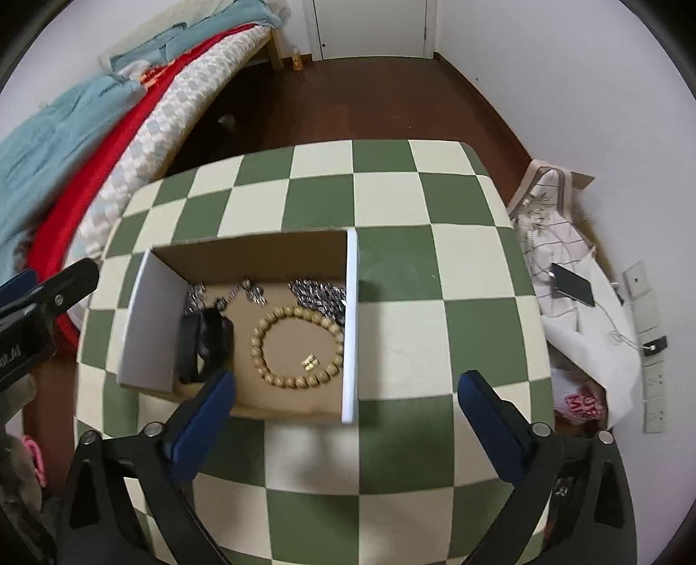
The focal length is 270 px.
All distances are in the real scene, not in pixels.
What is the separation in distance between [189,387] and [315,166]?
0.932ft

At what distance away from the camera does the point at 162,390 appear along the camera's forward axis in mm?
193

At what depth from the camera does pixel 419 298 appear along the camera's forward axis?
0.750 ft

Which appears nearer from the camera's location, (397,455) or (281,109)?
(397,455)

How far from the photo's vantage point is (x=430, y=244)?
0.814ft

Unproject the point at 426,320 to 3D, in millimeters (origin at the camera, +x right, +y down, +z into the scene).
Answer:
(68, 21, 221)

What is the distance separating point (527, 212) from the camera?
524mm

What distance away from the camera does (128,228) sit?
0.30 meters

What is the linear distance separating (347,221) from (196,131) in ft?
5.08

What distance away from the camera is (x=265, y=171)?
0.31 meters

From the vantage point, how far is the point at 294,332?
22.4 centimetres

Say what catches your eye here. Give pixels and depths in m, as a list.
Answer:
- checkered table [392,339]: 0.217 m

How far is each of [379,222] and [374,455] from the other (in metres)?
0.21

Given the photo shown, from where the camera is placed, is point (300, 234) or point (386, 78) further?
point (386, 78)

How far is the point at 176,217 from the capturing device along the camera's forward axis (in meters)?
0.30

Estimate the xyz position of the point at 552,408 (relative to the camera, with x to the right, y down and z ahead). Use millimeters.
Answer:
(191, 105, 177)

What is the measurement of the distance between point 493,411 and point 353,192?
0.26m

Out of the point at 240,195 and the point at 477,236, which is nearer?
the point at 477,236
